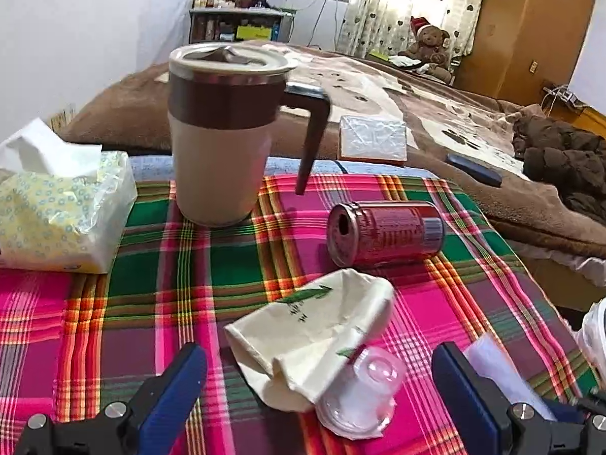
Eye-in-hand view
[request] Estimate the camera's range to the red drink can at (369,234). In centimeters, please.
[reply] It's 21.1 cm away.
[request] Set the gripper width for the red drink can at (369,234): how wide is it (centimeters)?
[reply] 4.6 cm or so.
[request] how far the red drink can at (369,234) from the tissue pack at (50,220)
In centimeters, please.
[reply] They're about 21.7 cm apart.
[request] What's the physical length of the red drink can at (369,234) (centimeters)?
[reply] 9.5 cm end to end.
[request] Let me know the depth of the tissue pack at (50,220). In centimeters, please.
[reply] It's 14.5 cm away.
